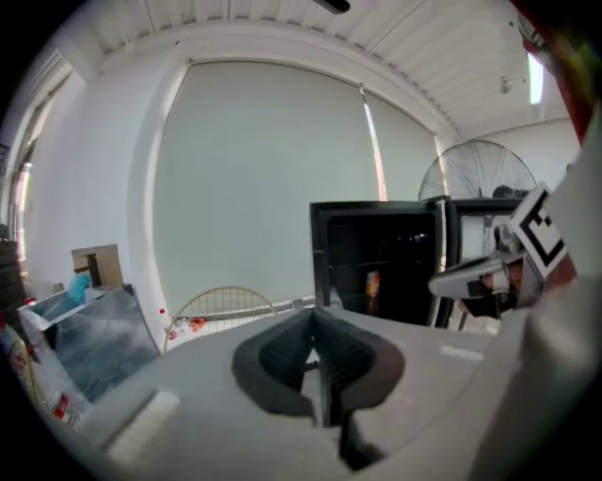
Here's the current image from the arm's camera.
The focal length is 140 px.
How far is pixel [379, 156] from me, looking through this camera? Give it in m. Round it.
~1.09 m
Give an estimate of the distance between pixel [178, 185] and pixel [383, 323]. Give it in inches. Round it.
~41 in
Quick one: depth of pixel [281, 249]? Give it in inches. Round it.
~35 in
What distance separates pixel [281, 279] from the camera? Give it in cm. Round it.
~90 cm
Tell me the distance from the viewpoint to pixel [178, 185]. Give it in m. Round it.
~0.65 m
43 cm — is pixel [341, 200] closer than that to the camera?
no
